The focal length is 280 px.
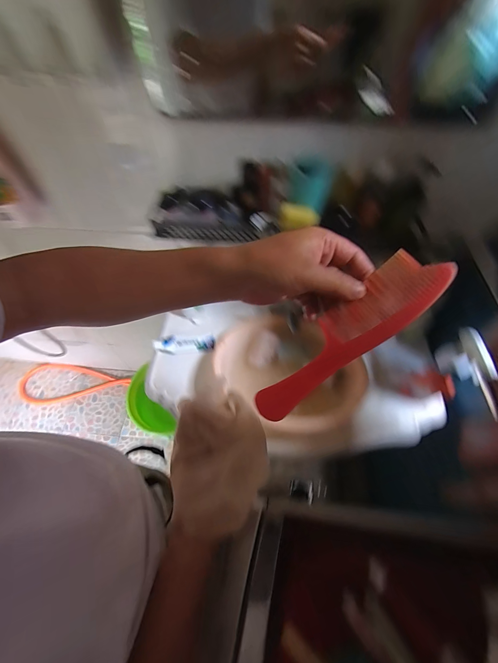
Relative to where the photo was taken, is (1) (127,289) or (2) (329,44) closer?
(1) (127,289)

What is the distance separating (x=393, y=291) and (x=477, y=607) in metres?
0.403

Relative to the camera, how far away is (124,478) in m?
0.376

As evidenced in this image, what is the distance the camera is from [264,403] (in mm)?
283

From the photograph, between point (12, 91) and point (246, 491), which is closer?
point (246, 491)

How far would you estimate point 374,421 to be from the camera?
676mm

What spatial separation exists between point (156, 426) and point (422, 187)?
1119mm

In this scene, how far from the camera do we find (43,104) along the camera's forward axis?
1.624 feet

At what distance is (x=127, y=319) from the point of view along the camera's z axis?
0.308 meters

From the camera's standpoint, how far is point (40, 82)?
445 mm

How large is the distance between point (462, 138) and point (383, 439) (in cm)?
62.6

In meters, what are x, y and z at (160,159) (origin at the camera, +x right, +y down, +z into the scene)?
(-0.214, -0.413, 0.662)

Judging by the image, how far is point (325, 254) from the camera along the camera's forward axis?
0.250m

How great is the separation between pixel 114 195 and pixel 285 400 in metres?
0.752

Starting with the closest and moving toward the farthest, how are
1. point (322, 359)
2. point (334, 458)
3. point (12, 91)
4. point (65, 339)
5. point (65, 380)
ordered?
point (322, 359)
point (12, 91)
point (334, 458)
point (65, 339)
point (65, 380)

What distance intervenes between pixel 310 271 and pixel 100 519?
333 millimetres

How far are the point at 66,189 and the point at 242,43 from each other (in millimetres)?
541

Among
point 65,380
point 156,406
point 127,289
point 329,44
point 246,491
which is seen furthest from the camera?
point 65,380

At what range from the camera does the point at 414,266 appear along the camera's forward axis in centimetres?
23.6

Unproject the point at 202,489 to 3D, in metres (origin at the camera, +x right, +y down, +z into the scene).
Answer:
(-0.060, 0.206, 0.357)

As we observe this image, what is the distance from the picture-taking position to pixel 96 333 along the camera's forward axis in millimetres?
1371

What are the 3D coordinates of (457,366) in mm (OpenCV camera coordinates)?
(442, 74, 584)

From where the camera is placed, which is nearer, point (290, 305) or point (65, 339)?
point (290, 305)
